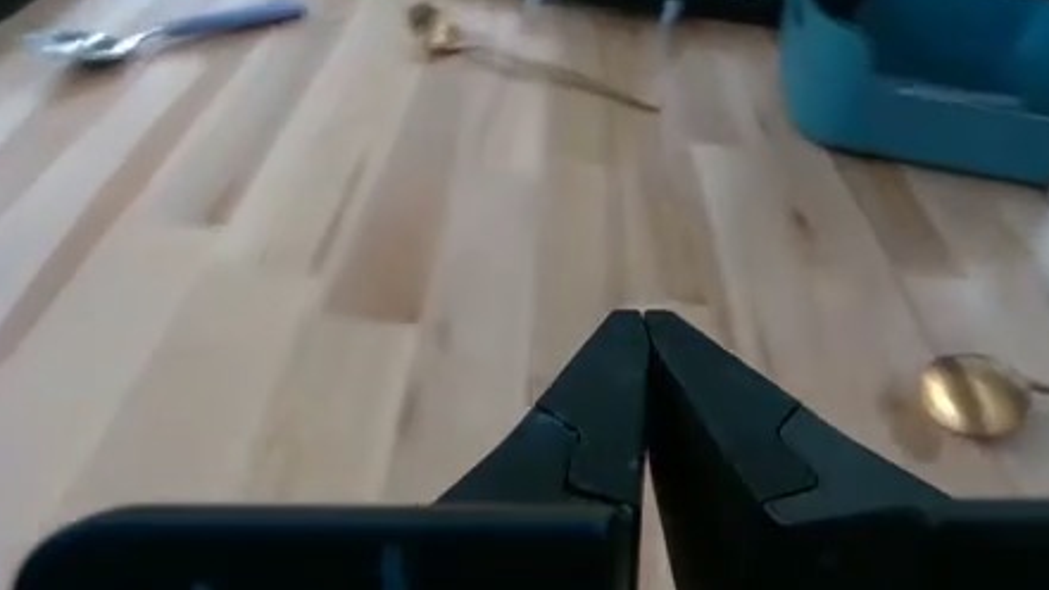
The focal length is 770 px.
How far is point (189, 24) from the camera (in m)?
0.47
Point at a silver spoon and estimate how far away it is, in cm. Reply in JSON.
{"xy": [91, 51], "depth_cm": 42.2}
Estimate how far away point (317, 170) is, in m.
0.38
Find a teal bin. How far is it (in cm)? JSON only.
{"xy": [943, 41], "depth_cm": 54.6}
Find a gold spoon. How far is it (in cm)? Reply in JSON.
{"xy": [976, 393], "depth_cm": 31.3}
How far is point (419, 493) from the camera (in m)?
0.25
